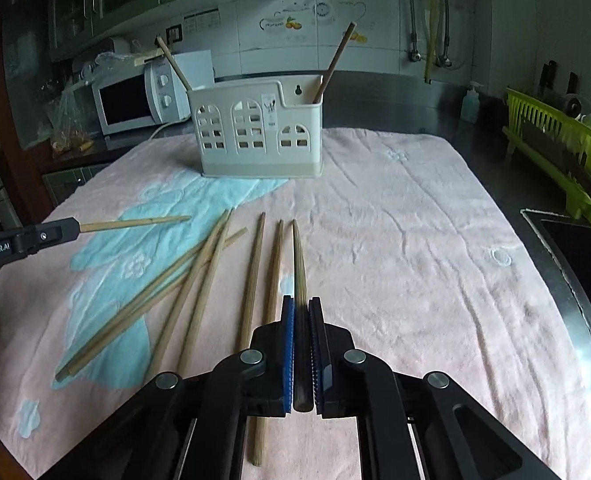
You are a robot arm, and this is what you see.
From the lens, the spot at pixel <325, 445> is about 13.0 cm away.
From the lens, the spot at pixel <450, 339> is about 17.7 cm away.
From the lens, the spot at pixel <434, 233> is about 27.5 cm away.
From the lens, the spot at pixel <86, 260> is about 26.9 cm away.
